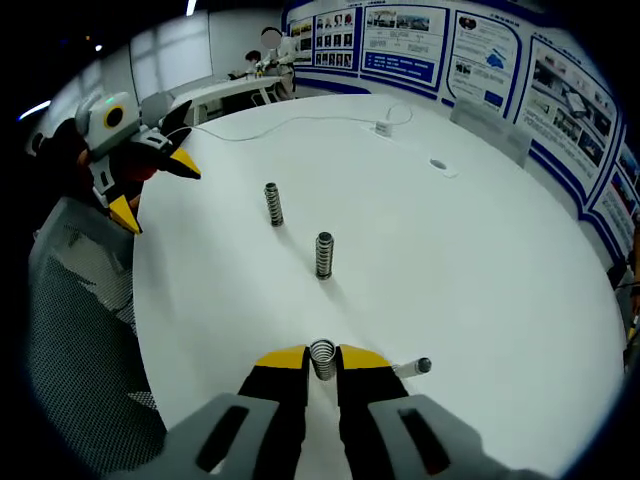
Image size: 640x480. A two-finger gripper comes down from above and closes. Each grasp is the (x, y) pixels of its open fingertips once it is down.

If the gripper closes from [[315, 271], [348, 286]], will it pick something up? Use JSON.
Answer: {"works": false, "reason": "finger_hits_object"}

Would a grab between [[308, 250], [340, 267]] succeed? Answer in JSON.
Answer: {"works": true}

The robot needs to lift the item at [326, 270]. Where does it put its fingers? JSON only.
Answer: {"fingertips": [[304, 258], [343, 260]]}

